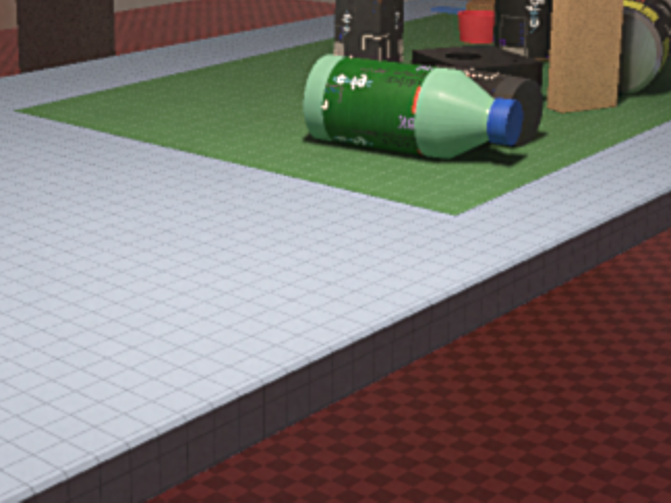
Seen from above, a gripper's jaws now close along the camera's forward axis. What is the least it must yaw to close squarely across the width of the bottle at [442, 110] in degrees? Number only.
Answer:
29
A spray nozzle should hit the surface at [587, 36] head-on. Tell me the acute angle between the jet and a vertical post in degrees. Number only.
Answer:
90
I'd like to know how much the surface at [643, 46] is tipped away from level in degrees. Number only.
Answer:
89
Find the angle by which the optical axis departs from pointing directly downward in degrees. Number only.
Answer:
70
